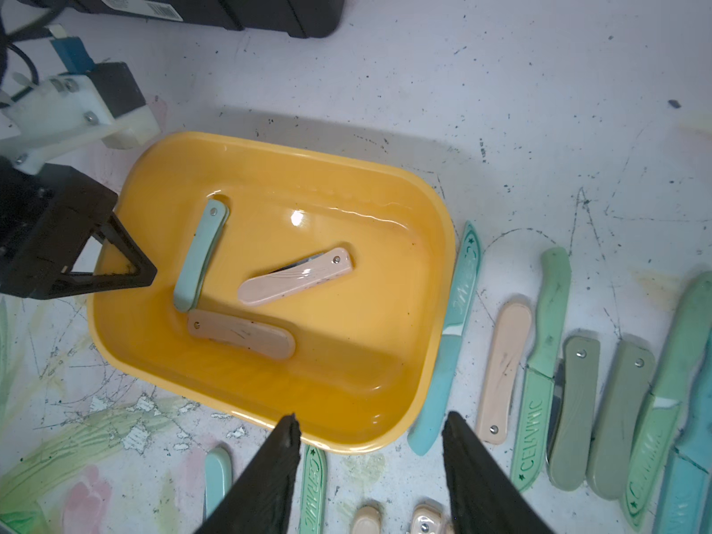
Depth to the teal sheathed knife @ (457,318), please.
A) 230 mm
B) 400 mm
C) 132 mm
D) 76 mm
A
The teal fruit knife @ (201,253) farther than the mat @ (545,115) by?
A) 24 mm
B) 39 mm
B
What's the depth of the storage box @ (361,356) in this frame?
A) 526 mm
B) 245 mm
B
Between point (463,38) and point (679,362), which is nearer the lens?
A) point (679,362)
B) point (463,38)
A
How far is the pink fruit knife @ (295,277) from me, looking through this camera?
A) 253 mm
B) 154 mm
A
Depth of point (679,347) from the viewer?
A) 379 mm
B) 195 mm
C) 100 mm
B
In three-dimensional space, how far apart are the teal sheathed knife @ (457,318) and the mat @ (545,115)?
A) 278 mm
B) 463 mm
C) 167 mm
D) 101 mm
C
